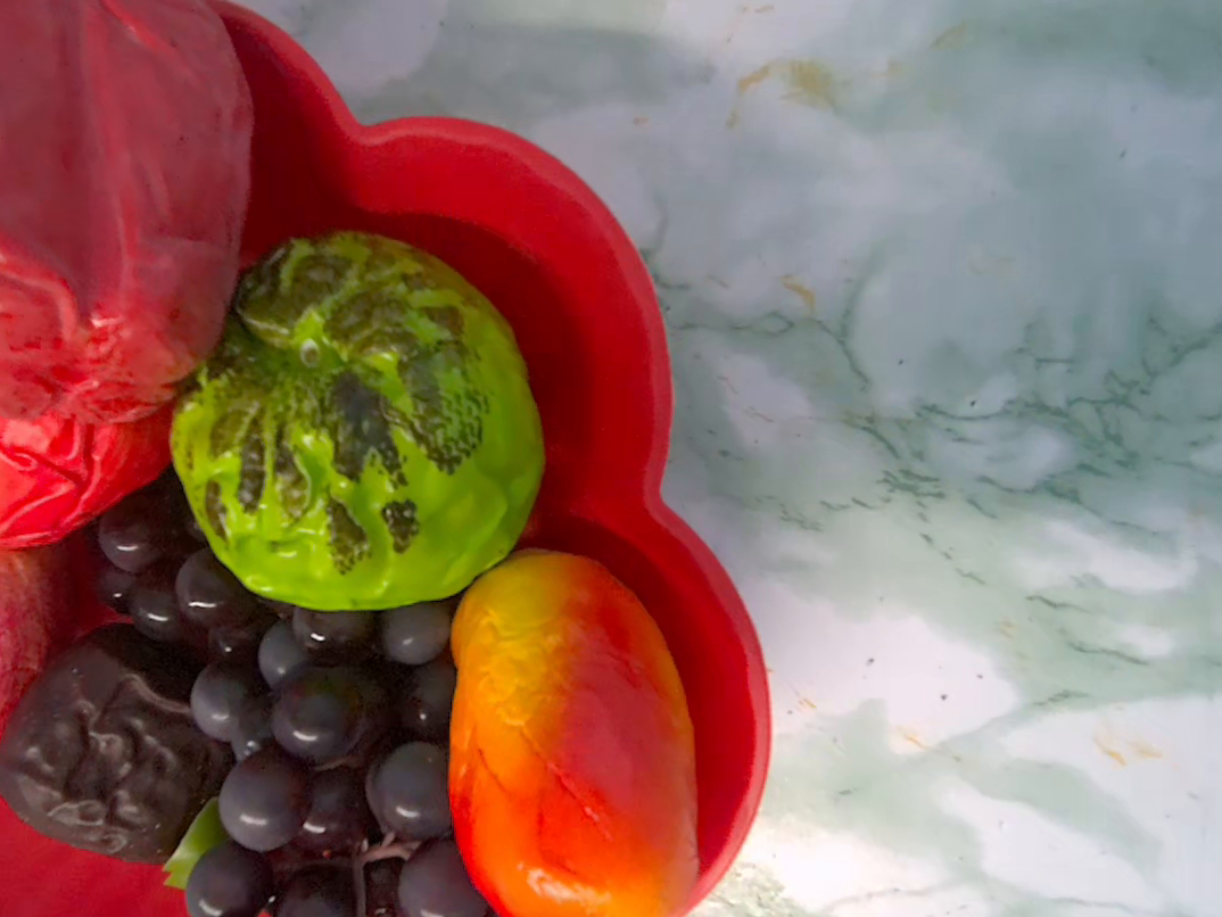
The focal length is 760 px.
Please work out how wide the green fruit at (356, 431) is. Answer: 6.8cm
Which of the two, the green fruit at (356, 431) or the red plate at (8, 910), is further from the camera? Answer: The red plate
